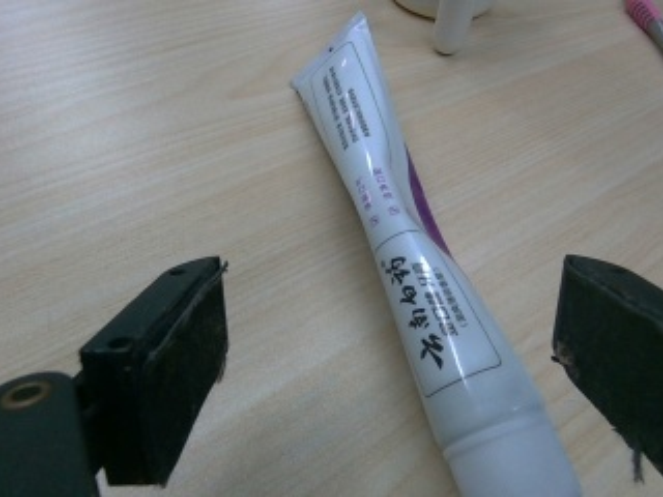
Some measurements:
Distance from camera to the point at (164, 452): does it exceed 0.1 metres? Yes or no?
No.
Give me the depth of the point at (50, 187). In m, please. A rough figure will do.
0.17 metres.
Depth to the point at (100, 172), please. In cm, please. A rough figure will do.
18 centimetres.
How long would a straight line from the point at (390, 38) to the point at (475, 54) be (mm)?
50 millimetres.
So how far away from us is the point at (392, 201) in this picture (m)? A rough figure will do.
0.15 metres.
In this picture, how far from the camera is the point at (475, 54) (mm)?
253 millimetres.
